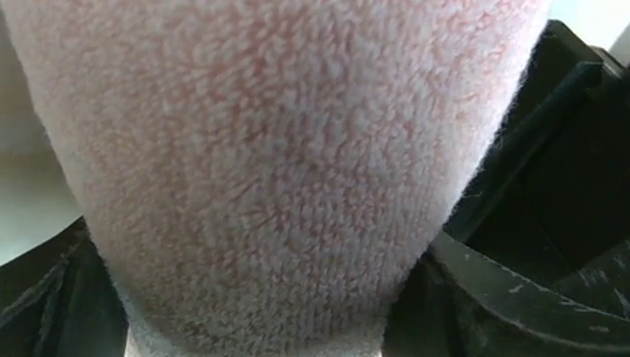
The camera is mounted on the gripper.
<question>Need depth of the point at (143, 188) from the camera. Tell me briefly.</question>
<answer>Somewhere near 7.6 cm.</answer>
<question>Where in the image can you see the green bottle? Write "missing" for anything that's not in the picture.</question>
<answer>missing</answer>
